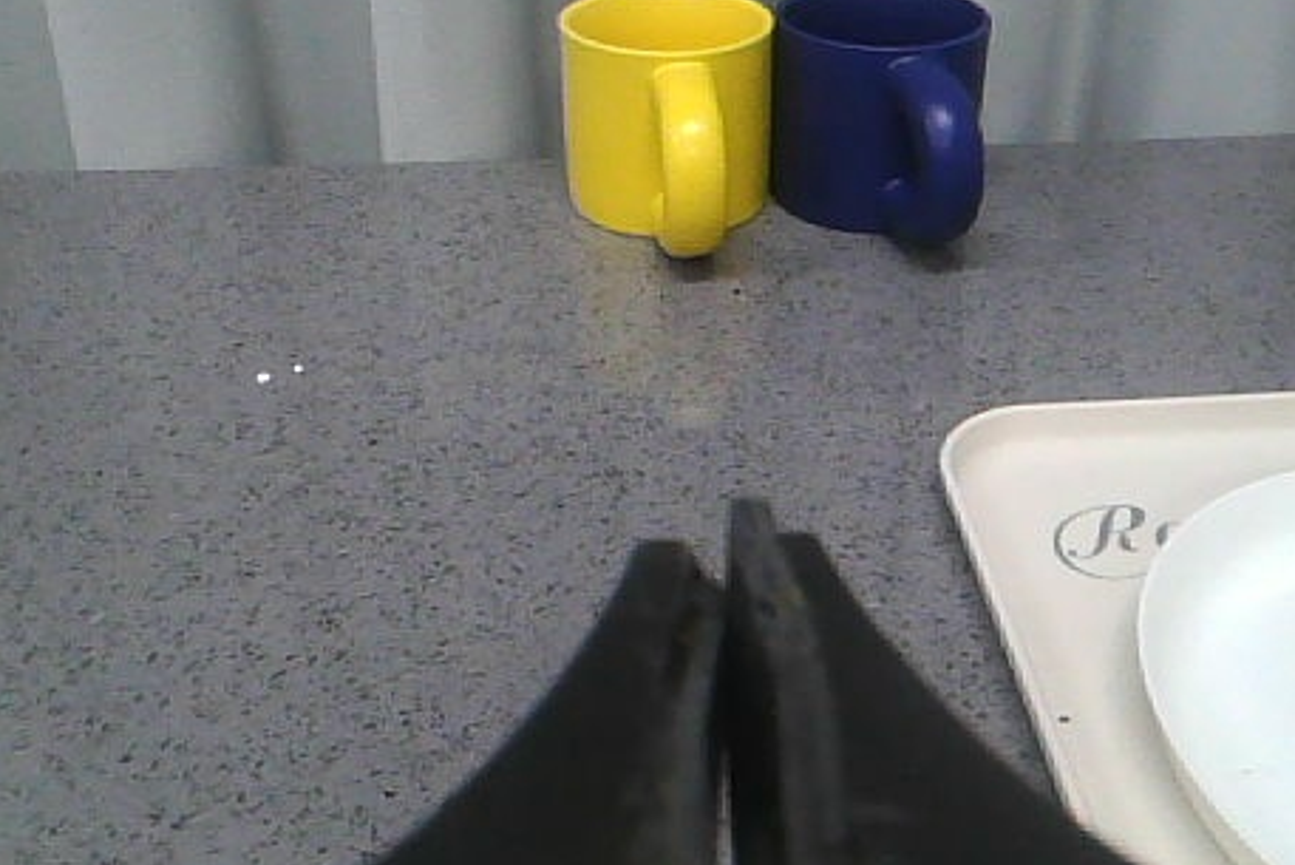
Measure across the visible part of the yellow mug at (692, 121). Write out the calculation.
Real span: about 8.3 cm
Opposite edges: (565, 121), (766, 121)
Span in pixels = 766 - 565 = 201 px
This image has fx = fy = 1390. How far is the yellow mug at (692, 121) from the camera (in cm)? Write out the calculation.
Depth = focal length * real span / span in pixels = 1390 * 8.3 / 201 = 57.4 cm
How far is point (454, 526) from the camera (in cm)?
41.1
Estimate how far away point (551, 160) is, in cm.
64.8
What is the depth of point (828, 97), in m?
0.556
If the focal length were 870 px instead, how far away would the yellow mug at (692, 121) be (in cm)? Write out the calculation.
Depth = focal length * real span / span in pixels = 870 * 8.3 / 201 = 35.9 cm
